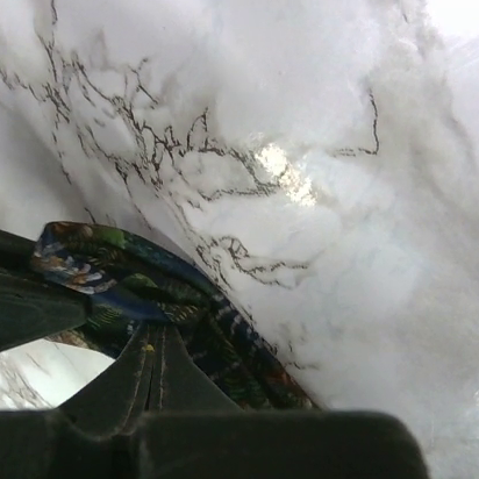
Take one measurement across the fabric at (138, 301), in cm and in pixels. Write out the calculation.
Actual size ≈ 8.1 cm
Edges: (32, 256), (279, 362)
Size in pixels = sqrt((279 - 32)^2 + (362 - 256)^2) = 269 px
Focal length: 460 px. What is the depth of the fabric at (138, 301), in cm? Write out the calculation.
Distance = focal length * actual size / size in pixels = 460 * 8.1 / 269 = 13.9 cm
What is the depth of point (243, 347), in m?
0.144
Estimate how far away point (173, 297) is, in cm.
13.6
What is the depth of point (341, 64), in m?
0.108
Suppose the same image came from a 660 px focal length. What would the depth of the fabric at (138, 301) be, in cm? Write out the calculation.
Distance = focal length * actual size / size in pixels = 660 * 8.1 / 269 = 19.9 cm
